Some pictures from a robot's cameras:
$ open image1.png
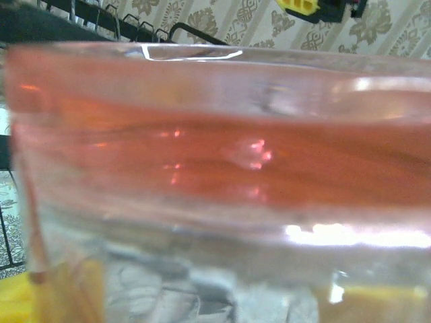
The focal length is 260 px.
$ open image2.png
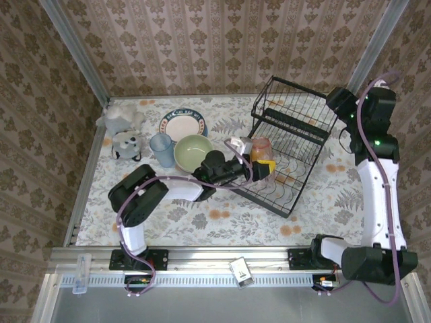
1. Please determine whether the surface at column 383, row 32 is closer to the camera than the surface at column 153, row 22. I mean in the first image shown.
Yes
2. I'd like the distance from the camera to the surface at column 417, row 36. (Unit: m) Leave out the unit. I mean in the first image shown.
0.444
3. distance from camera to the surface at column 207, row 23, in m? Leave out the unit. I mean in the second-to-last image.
0.529
